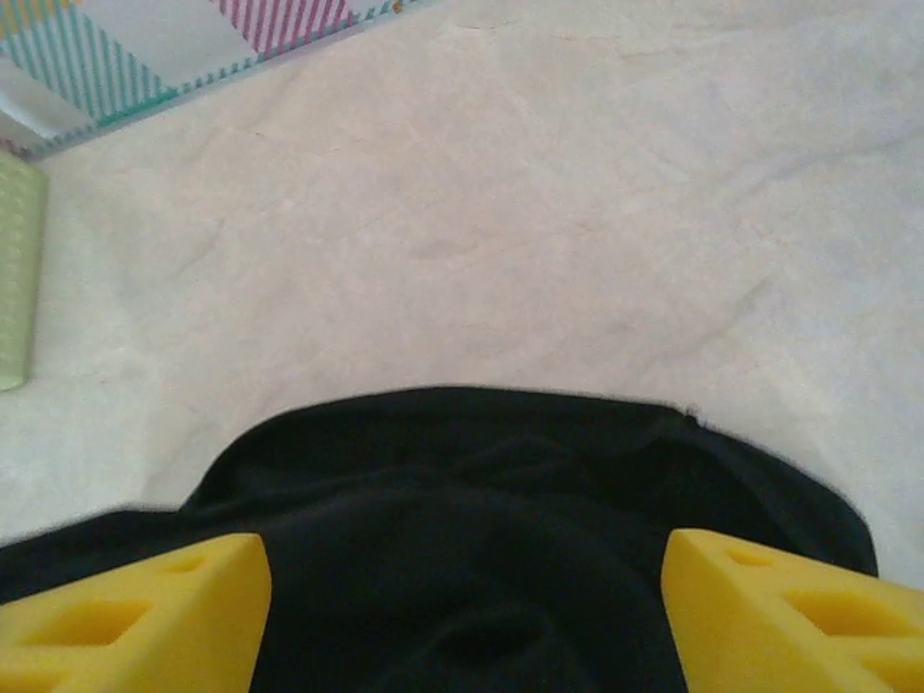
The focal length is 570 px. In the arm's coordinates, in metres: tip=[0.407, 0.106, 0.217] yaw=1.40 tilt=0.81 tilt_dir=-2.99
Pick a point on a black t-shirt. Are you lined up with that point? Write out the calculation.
Black t-shirt: at (488, 484)
Spot straight below the gripper: (586, 535)
Error right in the picture: about -0.046 m
Error up in the picture: about 0.024 m
Picture right, in the arm's axes = (cos(yaw), sin(yaw)) = (cos(1.40), sin(1.40)) = (0.170, 0.985)
Picture up, in the arm's axes = (-sin(yaw), cos(yaw)) = (-0.985, 0.170)
Move = error right * picture right + error up * picture up = -0.046 * (0.170, 0.985) + 0.024 * (-0.985, 0.170) = (-0.031, -0.041) m
Target = tip + move = (0.407, 0.106) + (-0.031, -0.041) = (0.376, 0.065) m
Length of the move = sqrt((-0.031)^2 + (-0.041)^2) = 0.051 m
Lined up (within 0.02 m)? 0.051 >= 0.02, so no
